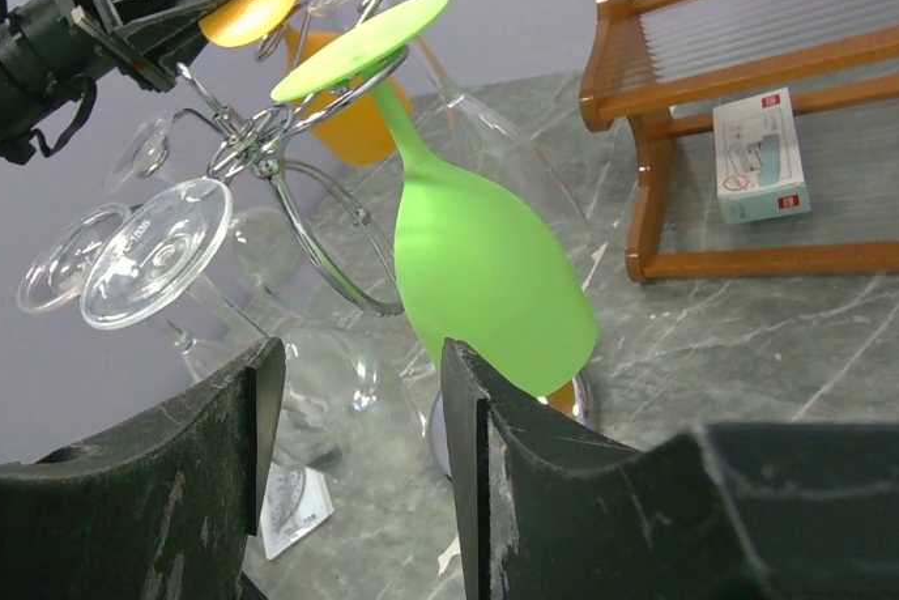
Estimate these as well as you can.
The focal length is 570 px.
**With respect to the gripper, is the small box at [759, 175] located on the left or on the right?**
right

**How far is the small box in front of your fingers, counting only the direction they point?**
25 centimetres

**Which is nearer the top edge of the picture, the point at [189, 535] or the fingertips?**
the fingertips

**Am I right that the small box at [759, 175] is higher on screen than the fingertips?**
yes

